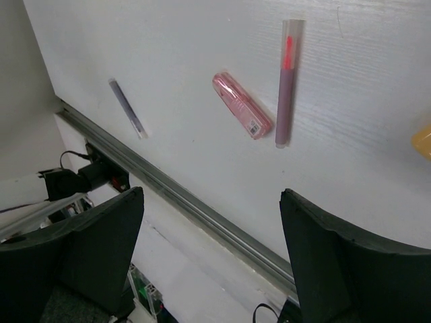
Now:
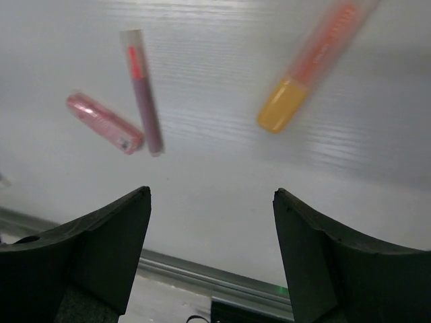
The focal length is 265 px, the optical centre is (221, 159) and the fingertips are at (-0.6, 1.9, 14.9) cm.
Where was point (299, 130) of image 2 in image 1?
out of view
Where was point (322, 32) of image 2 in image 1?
out of view
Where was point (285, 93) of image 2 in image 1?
out of view
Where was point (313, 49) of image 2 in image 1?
out of view
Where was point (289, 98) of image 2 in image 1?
out of view
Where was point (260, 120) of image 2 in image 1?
[414, 141]
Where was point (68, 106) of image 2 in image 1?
[213, 82]
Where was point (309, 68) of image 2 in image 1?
out of view
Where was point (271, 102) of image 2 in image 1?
out of view
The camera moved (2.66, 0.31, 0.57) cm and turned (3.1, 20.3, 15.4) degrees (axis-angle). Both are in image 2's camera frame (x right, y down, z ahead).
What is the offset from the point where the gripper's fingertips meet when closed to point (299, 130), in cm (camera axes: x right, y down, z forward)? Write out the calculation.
In image 1: out of view, so can't triangulate
Depth ≈ 22.4 cm
Right of the camera = (x − centre x) × depth / focal length = (299 − 221) × 22.4 / 265 = 6.6 cm
Down from the camera = (y − centre y) × depth / focal length = (130 − 159) × 22.4 / 265 = -2.5 cm
From the fingertips = (right, down, depth) − fingertips = (6.6, -2.5, 22.4) − (-0.6, 1.9, 14.9) = (7.2, -4.4, 7.5) cm
If I closed now, would that point be between the fingertips? no
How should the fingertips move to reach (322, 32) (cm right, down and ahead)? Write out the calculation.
In image 1: out of view, so can't triangulate
Depth ≈ 17.8 cm
Right of the camera = (x − centre x) × depth / focal length = (322 − 221) × 17.8 / 265 = 6.8 cm
Down from the camera = (y − centre y) × depth / focal length = (32 − 159) × 17.8 / 265 = -8.5 cm
From the fingertips = (right, down, depth) − fingertips = (6.8, -8.5, 17.8) − (-0.6, 1.9, 14.9) = (7.4, -10.4, 2.9) cm
If I closed now, would that point be between the fingertips? no
